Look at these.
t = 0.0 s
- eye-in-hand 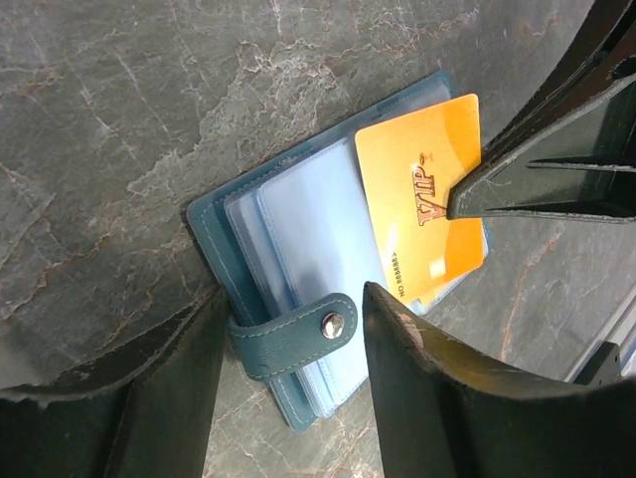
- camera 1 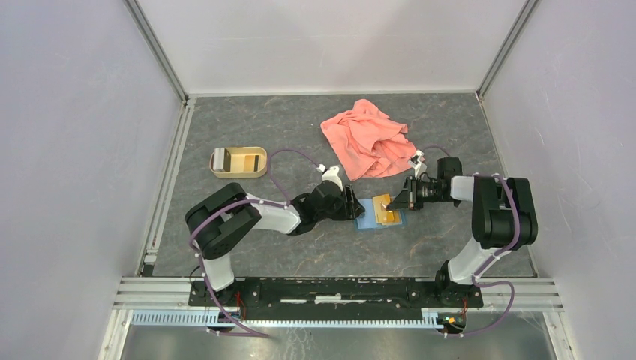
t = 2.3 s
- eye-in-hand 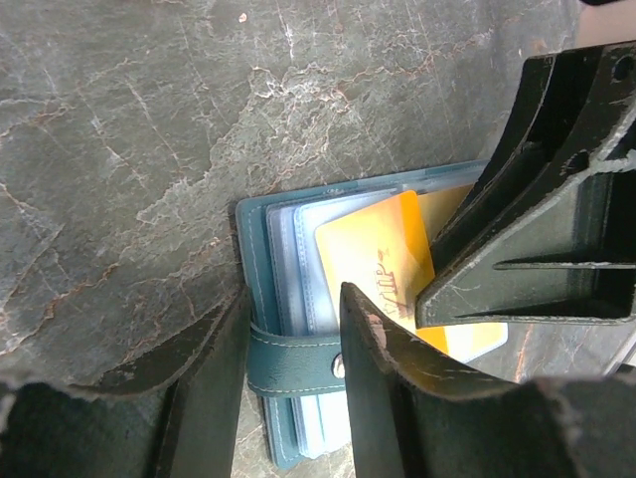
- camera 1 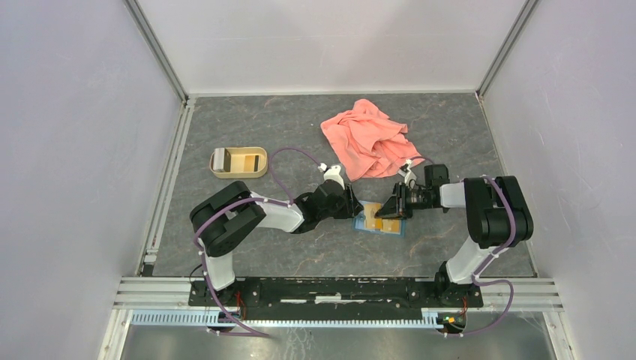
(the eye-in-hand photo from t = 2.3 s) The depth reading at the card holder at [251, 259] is 0.149 m.
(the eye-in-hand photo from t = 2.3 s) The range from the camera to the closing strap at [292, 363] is 0.148 m.
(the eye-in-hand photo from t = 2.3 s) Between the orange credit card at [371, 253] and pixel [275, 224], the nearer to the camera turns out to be pixel [275, 224].
